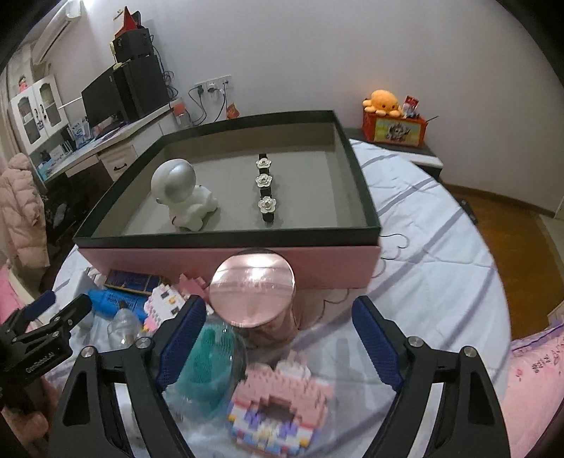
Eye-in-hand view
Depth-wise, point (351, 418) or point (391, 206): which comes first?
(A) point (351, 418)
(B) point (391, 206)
(A) point (351, 418)
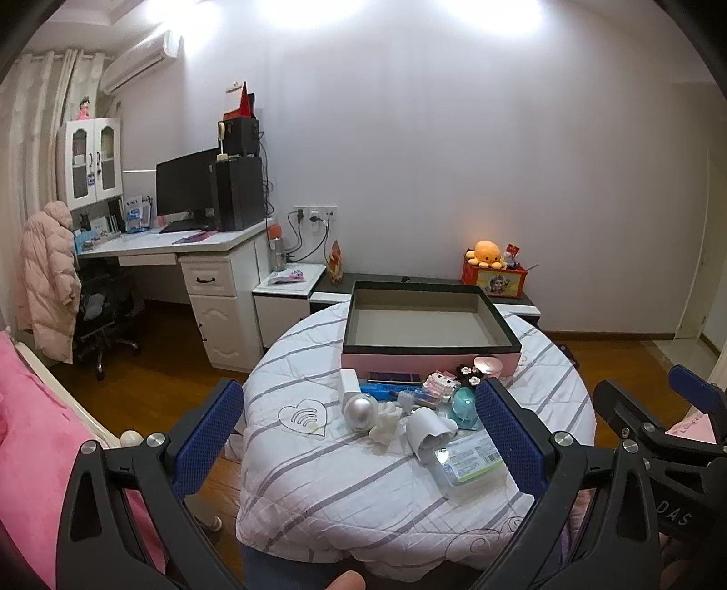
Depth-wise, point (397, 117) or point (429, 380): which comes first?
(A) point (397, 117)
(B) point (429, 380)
(B) point (429, 380)
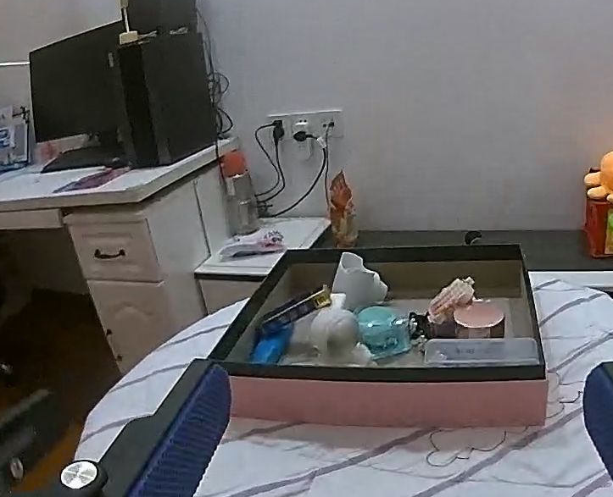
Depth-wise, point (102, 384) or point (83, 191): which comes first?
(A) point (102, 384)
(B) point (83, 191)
(B) point (83, 191)
